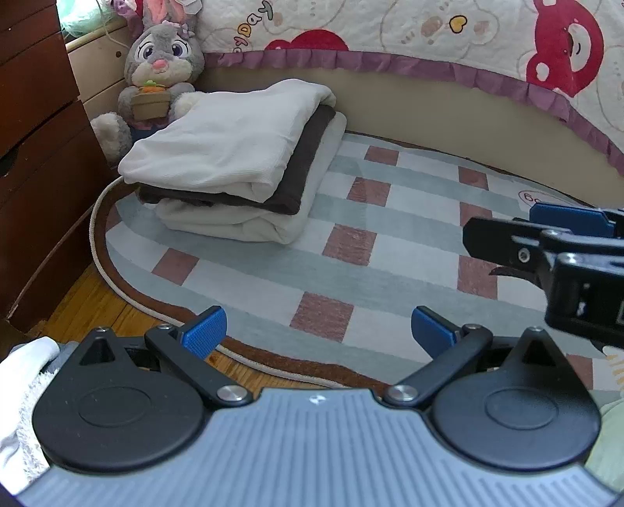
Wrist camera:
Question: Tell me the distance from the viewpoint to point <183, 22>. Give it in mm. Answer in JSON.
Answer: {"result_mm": 505}

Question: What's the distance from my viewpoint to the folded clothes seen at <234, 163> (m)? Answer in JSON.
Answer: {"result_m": 0.358}

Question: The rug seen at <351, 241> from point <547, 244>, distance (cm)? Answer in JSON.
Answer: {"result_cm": 36.7}

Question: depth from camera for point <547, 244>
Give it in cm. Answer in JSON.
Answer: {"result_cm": 8.4}

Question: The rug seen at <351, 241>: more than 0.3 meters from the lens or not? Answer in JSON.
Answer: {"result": true}

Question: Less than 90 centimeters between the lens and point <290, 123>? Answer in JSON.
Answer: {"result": true}

